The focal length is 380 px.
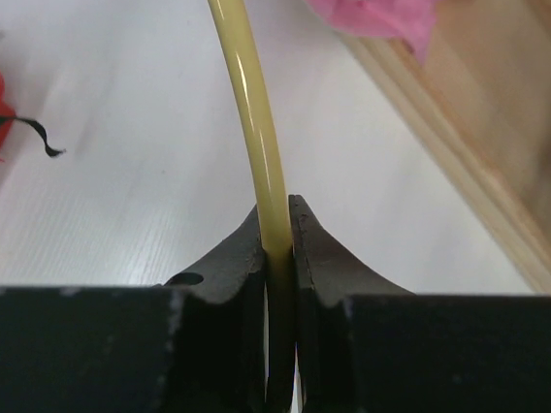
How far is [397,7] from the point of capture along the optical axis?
33.7cm

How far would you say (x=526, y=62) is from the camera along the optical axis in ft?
1.477

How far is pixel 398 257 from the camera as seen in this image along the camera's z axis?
0.396 metres

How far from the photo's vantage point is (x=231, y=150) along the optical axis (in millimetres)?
369

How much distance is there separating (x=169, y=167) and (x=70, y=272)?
0.403ft

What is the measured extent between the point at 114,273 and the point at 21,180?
0.109m

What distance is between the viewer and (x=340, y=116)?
397mm

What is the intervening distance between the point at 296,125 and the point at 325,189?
0.072m

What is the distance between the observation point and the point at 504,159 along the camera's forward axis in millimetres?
440

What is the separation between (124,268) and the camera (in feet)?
1.099

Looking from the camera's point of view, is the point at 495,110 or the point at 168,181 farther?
the point at 495,110

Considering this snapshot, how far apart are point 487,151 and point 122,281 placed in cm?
41.0

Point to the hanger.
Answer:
(252,111)

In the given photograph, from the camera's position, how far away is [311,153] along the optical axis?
0.389 m

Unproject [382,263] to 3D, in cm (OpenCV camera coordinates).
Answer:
(10.9, 5.6, 39.2)

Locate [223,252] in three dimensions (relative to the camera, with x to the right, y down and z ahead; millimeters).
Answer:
(-12, 10, 92)

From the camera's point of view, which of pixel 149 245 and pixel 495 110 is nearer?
pixel 149 245
